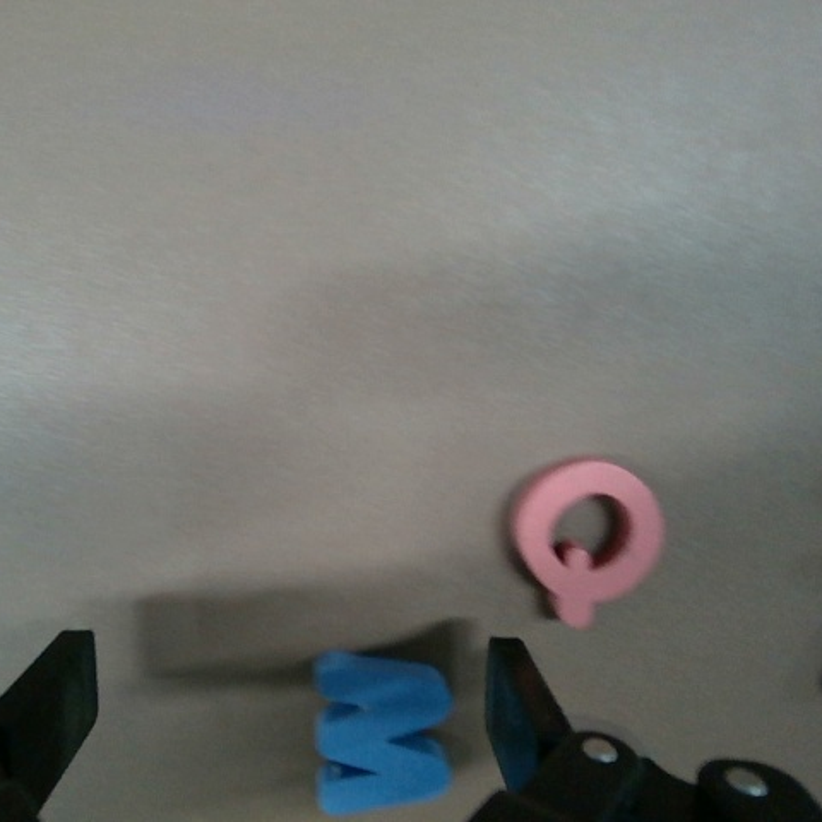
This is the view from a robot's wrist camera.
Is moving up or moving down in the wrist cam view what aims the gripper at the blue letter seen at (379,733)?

down

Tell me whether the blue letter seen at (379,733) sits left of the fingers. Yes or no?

No

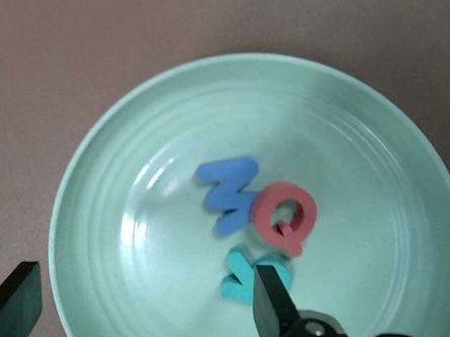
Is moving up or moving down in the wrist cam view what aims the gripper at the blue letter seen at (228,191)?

up

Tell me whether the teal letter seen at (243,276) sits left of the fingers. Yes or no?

No

